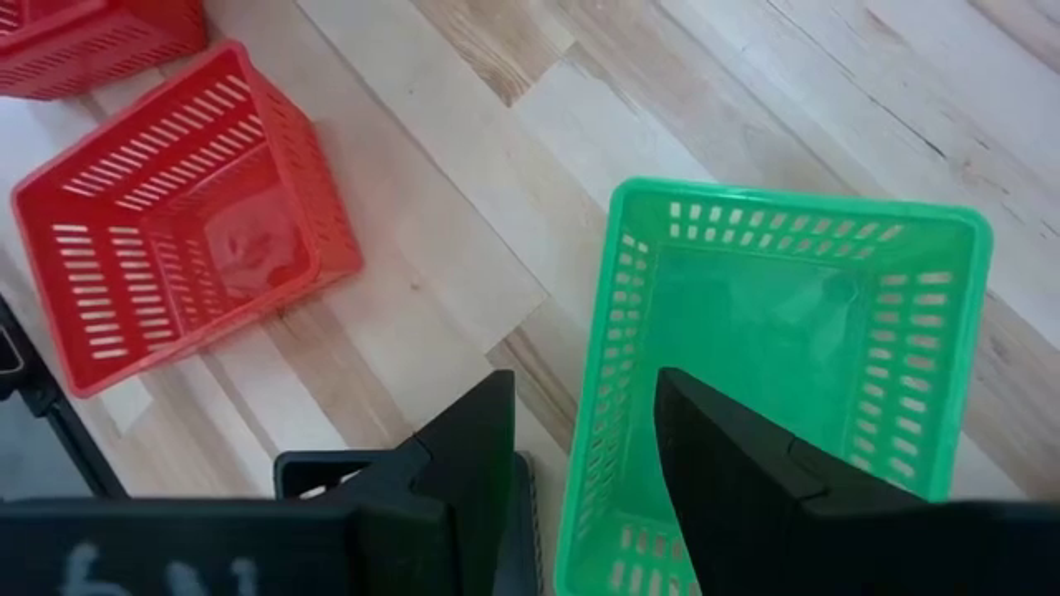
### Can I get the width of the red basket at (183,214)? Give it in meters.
0.151 meters.

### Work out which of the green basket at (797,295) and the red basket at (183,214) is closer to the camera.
The green basket.

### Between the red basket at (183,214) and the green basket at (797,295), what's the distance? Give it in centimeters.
32.7 centimeters.

